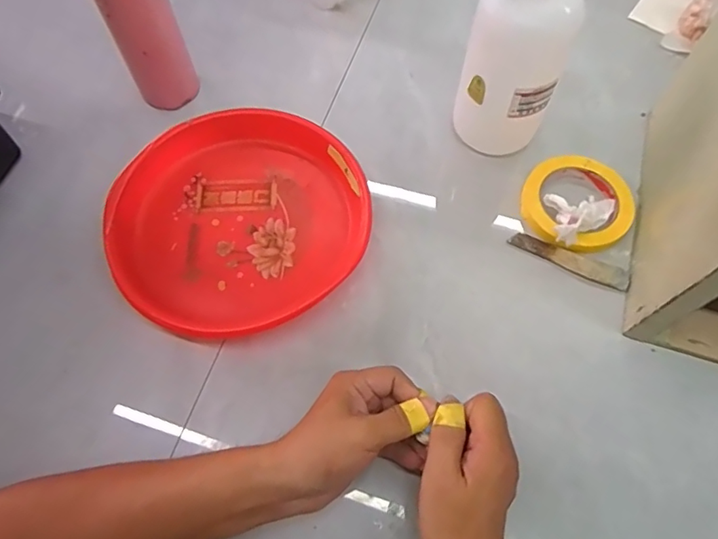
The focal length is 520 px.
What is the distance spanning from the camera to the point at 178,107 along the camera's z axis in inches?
23.60

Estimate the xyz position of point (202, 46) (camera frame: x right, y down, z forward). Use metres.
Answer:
(-0.208, -0.297, 0.689)

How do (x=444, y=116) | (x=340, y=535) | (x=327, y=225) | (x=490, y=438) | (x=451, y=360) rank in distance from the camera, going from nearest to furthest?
(x=490, y=438), (x=340, y=535), (x=451, y=360), (x=327, y=225), (x=444, y=116)

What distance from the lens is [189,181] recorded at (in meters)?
0.548

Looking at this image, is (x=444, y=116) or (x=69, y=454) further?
(x=444, y=116)

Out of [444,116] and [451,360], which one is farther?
[444,116]

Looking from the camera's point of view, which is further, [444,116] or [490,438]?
[444,116]

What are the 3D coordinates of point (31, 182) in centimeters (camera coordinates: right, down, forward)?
(-35.2, -9.3, 55.6)

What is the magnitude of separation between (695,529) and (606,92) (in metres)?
0.465

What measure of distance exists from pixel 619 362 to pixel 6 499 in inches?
19.79

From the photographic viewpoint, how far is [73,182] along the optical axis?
1.831 feet

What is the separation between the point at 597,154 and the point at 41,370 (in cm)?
61.2

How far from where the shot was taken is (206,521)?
1.182 feet

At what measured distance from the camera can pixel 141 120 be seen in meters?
0.582

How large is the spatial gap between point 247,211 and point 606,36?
0.497m

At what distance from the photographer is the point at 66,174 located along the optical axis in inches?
21.99

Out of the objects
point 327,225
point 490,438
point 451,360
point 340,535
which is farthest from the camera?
point 327,225

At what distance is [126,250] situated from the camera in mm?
499

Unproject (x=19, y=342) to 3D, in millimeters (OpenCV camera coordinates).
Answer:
(-319, 69, 486)

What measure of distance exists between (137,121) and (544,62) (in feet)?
1.418

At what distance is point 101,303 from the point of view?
502 millimetres

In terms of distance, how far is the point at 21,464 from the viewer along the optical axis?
43.2cm

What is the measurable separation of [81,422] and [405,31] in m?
0.571
